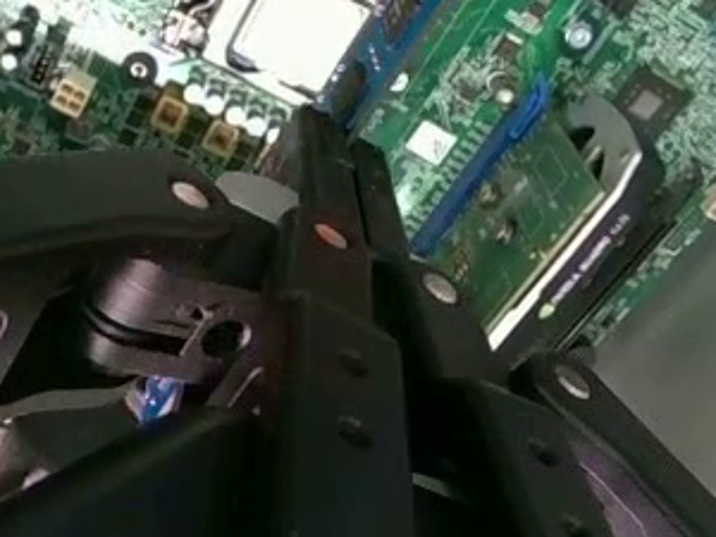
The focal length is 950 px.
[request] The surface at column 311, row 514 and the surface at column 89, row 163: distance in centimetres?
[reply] Roughly 5.5 cm.
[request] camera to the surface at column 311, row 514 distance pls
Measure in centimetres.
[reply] Roughly 7.4 cm.
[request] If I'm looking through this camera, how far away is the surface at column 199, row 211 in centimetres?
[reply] Roughly 11.4 cm.
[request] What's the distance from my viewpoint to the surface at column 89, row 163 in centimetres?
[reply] Roughly 11.0 cm.
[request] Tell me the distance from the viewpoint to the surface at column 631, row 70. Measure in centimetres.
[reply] Roughly 30.5 cm.
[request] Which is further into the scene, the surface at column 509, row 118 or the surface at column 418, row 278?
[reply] The surface at column 509, row 118.
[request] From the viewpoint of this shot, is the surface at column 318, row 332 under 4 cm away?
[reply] No.
